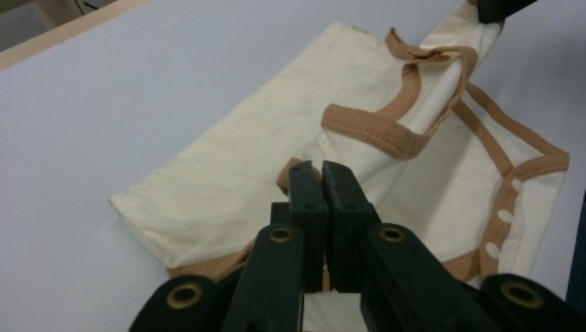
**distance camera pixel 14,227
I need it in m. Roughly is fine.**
0.20 metres.

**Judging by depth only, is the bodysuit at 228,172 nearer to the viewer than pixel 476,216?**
No.

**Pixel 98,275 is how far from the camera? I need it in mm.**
176 millimetres.

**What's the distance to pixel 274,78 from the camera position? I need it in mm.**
286 millimetres.

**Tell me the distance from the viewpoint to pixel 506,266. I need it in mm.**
166 millimetres.

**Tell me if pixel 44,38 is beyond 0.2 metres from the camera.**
Yes.

